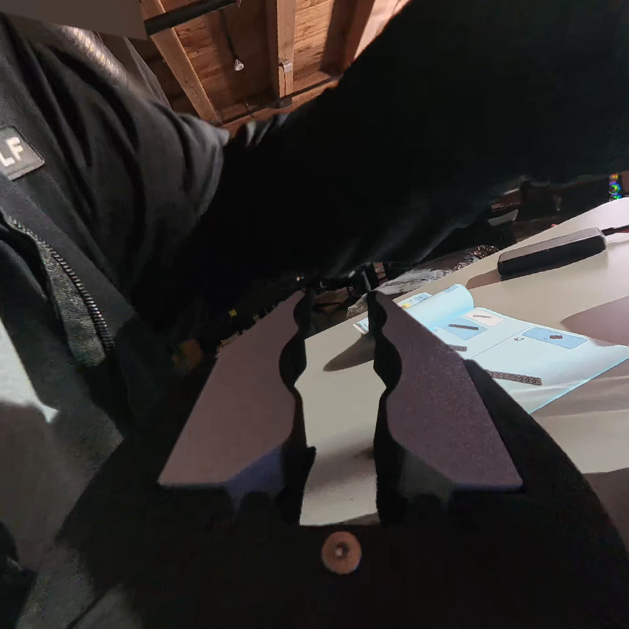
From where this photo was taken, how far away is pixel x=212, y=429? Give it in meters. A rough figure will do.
~0.08 meters.
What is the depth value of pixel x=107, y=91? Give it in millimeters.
~263 millimeters.
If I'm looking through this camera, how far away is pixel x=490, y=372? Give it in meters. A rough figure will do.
~0.27 meters.
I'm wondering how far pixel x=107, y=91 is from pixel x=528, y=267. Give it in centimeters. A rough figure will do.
~51 centimeters.
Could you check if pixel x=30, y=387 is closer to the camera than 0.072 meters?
No.
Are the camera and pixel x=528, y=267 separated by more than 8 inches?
Yes.
